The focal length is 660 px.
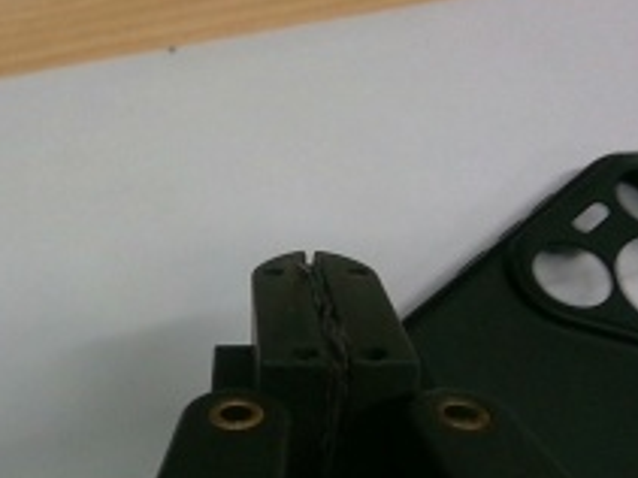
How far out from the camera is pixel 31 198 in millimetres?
163

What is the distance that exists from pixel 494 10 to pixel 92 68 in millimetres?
133

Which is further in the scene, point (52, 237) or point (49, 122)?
point (49, 122)

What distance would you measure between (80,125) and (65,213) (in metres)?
0.031

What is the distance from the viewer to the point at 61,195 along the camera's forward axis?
16.5 cm

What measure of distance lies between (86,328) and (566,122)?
148mm

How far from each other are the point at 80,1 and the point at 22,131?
0.086 meters

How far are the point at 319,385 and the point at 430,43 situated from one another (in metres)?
0.165

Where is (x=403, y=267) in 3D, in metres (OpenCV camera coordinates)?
(0.020, 0.007, 0.164)

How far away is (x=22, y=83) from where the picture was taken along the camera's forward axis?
0.613 feet

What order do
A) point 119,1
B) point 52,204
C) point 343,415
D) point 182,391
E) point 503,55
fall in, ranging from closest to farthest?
1. point 343,415
2. point 182,391
3. point 52,204
4. point 503,55
5. point 119,1

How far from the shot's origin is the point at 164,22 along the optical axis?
236 mm

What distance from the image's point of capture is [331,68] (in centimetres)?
20.5

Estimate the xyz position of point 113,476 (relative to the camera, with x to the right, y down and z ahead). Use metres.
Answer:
(-0.041, 0.048, 0.125)

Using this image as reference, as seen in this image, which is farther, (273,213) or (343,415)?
(273,213)

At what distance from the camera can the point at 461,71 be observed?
8.30 inches

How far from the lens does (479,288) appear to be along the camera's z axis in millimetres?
151

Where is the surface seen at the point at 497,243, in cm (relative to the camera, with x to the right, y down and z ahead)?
(4.1, 0.1, 16.0)

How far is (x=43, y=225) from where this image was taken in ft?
0.520

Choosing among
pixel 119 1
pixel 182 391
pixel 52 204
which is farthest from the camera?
pixel 119 1

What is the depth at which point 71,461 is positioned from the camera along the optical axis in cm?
12.5

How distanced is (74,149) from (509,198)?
0.118 meters

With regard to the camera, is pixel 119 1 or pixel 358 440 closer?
pixel 358 440
